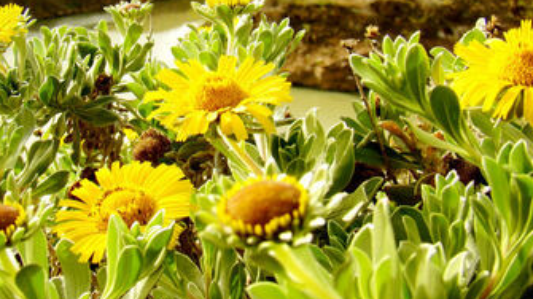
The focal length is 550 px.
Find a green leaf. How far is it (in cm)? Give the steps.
Location: (73, 272)
Opposite edges: (64, 240), (80, 296)
Size in the image = √((80 − 64)² + (296 − 240)²) = 58 px
True size ≈ 2.4 cm
Distance from the camera = focal length × true size ÷ size in the image = 550 × 2.4 ÷ 58 = 22.8 cm
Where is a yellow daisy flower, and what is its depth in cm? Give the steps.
Location: (218, 96)
Opposite edges: (147, 99), (288, 89)
Size in the image = √((288 − 147)² + (99 − 89)²) = 141 px
True size ≈ 6.4 cm
Distance from the camera = focal length × true size ÷ size in the image = 550 × 6.4 ÷ 141 = 25.0 cm
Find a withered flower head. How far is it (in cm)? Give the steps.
Location: (264, 205)
Opposite edges: (218, 213), (307, 199)
Size in the image = √((307 − 218)² + (213 − 199)²) = 90 px
True size ≈ 2.7 cm
Distance from the camera = focal length × true size ÷ size in the image = 550 × 2.7 ÷ 90 = 16.5 cm
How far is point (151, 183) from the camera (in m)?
0.26
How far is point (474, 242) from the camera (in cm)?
20.7
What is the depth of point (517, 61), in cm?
23.4
